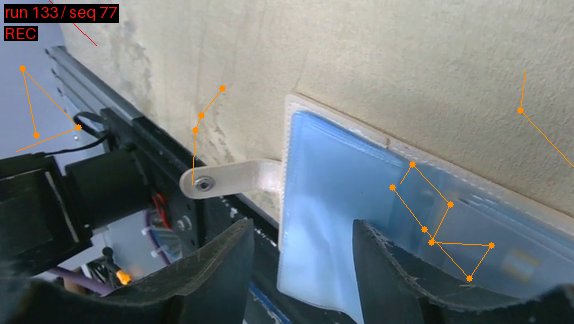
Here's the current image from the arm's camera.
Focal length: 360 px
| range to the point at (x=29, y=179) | 27 centimeters. |
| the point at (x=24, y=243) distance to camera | 26 centimeters. |
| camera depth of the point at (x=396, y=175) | 13 centimeters. |
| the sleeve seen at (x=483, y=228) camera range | 11 centimeters. |
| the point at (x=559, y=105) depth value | 9 centimeters. |
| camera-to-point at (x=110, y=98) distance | 39 centimeters. |
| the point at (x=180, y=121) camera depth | 28 centimeters. |
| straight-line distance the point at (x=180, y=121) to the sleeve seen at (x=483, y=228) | 23 centimeters. |
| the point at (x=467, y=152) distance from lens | 11 centimeters. |
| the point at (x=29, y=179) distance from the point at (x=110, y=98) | 14 centimeters. |
